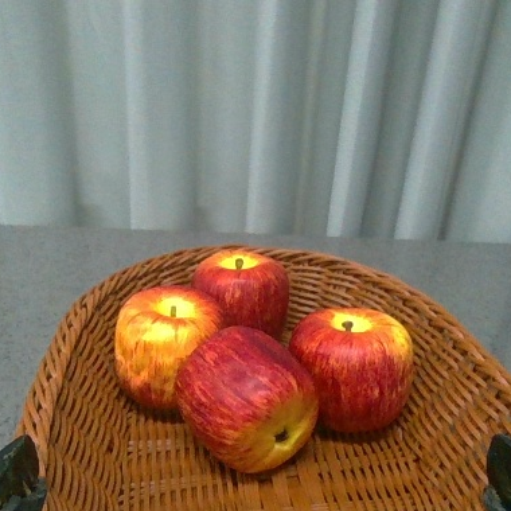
Q1. Is the apple at column 246, row 398 more than 10 centimetres wide, edge to edge? Reply YES or NO.
A1. NO

Q2. What's the z-distance of the apple at column 246, row 398 from the camera in centimeters? Say it as you would aloud.
A2. twenty-five centimetres

